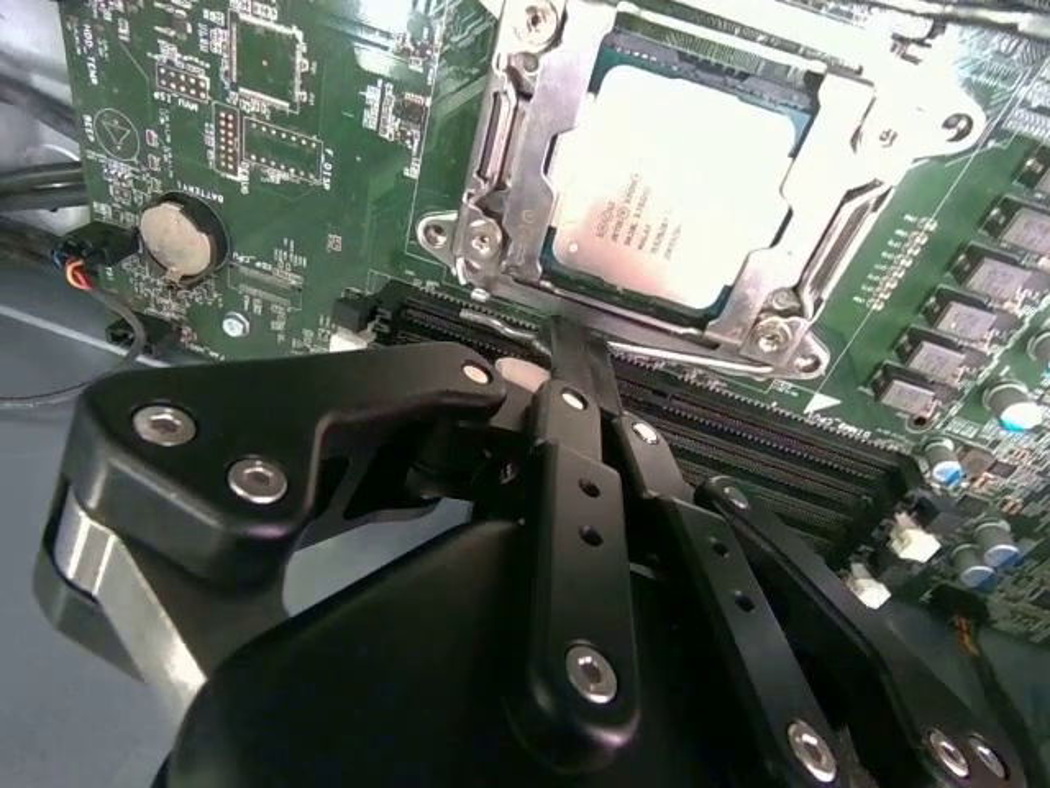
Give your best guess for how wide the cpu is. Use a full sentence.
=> The real width of the cpu is roughly 4.8 centimetres.
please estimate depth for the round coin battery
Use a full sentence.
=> The depth at the round coin battery is 16.8 centimetres.
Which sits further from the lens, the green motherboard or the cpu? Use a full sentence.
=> Of the two, the cpu and the green motherboard, the farther is the green motherboard.
